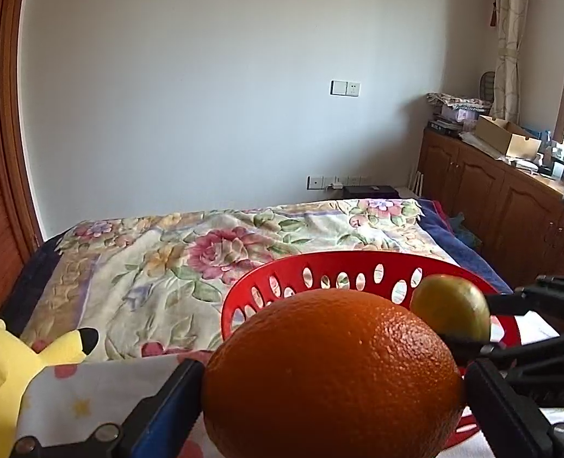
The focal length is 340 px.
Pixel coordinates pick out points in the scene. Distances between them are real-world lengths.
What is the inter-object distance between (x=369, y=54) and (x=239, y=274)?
156.1 cm

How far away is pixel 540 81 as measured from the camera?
1.38 meters

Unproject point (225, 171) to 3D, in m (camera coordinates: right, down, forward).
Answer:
(-0.342, -0.346, 1.961)

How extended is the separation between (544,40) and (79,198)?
2936 mm

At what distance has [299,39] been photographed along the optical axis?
5.453ft

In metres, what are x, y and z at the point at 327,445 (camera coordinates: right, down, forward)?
(0.010, 0.055, 0.071)

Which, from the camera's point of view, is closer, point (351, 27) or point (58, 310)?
point (58, 310)

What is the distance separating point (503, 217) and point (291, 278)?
154.7cm

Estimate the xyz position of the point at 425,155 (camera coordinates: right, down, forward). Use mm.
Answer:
(941, -516, 2060)

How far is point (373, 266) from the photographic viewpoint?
0.35m

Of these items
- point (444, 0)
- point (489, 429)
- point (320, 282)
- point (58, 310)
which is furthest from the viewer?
point (444, 0)

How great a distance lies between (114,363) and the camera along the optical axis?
31.2cm

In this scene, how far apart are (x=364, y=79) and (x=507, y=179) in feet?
3.32

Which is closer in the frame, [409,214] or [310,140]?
[409,214]

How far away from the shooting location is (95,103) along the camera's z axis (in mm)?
1584

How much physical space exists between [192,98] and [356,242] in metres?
1.25

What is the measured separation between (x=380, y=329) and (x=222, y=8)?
6.244ft

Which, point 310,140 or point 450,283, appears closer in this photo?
point 450,283

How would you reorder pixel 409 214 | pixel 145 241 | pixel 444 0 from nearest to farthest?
pixel 145 241, pixel 409 214, pixel 444 0

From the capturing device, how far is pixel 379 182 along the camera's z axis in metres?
2.18

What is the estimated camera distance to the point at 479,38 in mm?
1745

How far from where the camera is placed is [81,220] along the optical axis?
1882mm

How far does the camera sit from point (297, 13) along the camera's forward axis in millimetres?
1583
